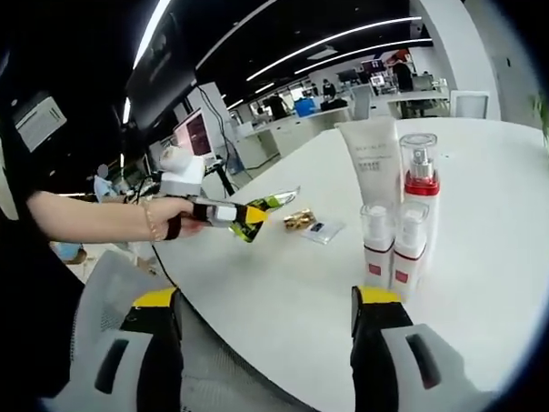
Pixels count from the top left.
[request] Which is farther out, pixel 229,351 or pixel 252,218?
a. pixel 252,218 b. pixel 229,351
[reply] a.
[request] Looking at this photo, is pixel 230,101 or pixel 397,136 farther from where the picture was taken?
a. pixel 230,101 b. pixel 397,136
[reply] a.
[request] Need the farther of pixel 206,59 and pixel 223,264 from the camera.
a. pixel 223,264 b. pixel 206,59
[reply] b.
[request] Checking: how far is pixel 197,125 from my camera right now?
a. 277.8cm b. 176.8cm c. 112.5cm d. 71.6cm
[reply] d.
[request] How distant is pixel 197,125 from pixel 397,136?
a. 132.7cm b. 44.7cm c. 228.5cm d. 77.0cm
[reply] d.
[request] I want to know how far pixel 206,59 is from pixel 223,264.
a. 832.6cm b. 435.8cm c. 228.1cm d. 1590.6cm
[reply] b.
